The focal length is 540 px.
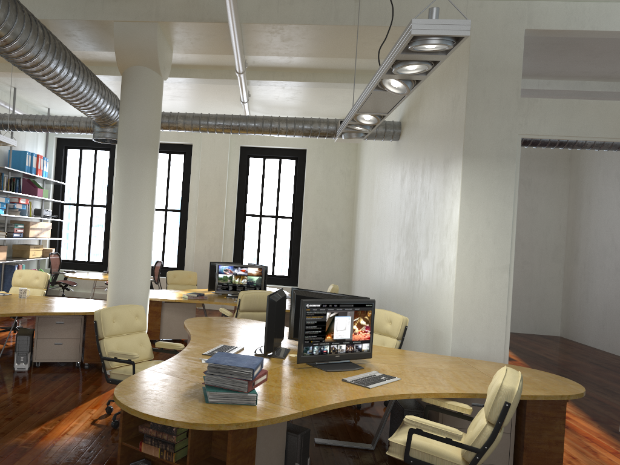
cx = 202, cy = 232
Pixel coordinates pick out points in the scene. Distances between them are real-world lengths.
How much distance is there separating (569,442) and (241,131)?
5956 millimetres

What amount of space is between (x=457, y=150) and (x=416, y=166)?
1613mm

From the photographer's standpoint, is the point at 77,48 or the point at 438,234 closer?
the point at 438,234

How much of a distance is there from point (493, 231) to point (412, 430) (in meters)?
3.15

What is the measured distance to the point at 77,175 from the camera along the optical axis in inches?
747

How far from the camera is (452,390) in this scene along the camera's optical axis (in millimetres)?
3908

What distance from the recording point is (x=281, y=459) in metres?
3.70

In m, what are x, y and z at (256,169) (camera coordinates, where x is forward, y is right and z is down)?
(20.40, 2.04, -2.40)

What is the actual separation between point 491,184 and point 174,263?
1485 centimetres

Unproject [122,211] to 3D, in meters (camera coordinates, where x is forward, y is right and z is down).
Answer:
(6.43, -0.96, -0.25)

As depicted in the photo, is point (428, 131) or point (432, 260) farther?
point (428, 131)

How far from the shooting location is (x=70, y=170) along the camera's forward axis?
18.9 m

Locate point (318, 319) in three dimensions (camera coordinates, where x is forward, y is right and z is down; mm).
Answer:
(4299, 929, 696)

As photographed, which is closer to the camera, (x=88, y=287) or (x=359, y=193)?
(x=359, y=193)

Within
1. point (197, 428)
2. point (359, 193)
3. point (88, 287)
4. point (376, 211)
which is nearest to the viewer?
point (197, 428)

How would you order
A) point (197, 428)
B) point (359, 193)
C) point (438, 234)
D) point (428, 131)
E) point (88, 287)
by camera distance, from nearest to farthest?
point (197, 428) → point (438, 234) → point (428, 131) → point (359, 193) → point (88, 287)

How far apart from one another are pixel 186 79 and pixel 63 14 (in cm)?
296

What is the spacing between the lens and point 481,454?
125 inches

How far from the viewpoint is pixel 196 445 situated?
3214 millimetres

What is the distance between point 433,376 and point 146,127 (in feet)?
13.4

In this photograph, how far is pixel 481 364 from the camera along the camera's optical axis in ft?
16.0

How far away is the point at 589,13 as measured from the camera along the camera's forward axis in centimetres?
559

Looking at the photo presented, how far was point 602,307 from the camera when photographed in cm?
1061
